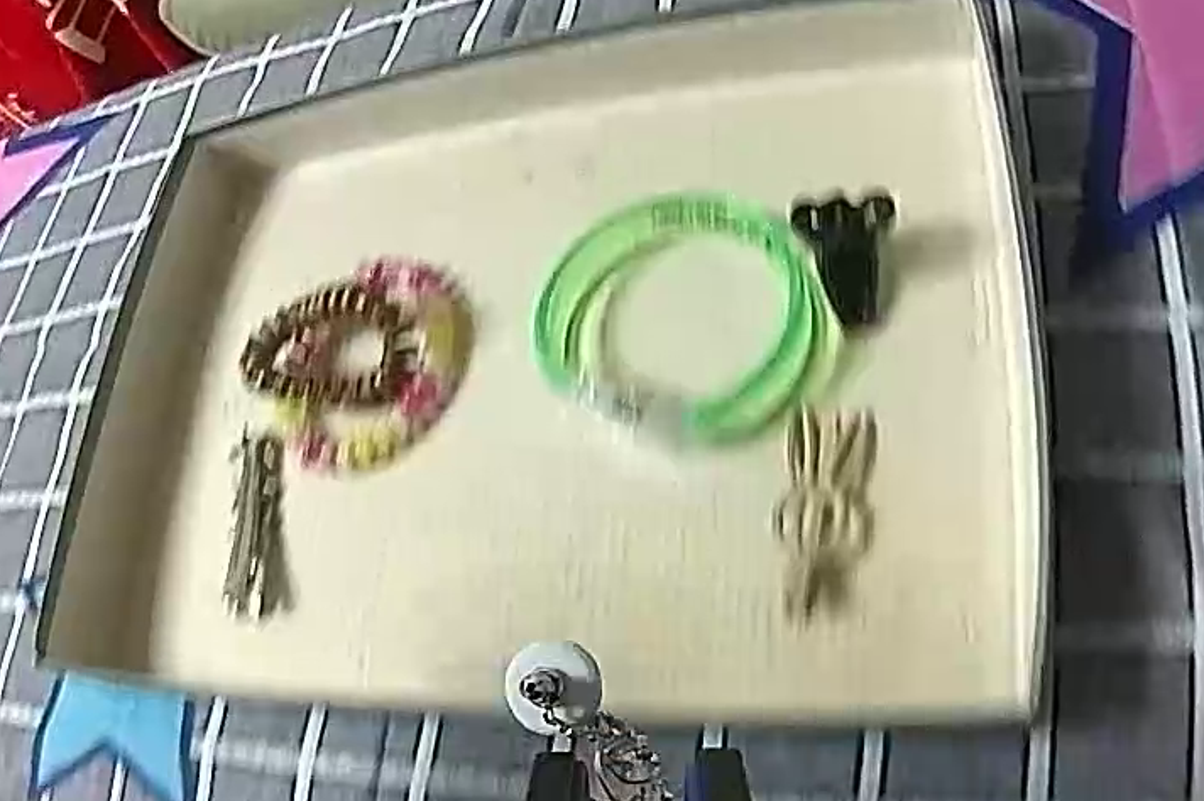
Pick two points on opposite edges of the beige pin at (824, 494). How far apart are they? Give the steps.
Real size ≈ 5.3 cm
Endpoints: (820, 613), (828, 412)
Apparent size = √((828 - 820)² + (613 - 412)²) = 201 px
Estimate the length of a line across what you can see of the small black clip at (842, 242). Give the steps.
Real size ≈ 3.7 cm
Endpoints: (842, 191), (842, 328)
Apparent size = 328 - 191 = 137 px
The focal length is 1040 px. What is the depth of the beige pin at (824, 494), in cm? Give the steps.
Distance = focal length · real size / apparent size = 1040 · 5.3 / 201 = 27.4 cm
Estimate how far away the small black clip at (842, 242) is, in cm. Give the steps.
Distance = focal length · real size / apparent size = 1040 · 3.7 / 137 = 28.1 cm
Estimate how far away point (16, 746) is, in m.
0.33
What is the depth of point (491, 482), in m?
0.29
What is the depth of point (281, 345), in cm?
33.0
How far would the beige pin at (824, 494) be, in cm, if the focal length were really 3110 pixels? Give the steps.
Distance = focal length · real size / apparent size = 3110 · 5.3 / 201 = 82.0 cm
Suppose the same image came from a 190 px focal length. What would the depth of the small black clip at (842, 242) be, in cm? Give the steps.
Distance = focal length · real size / apparent size = 190 · 3.7 / 137 = 5.1 cm
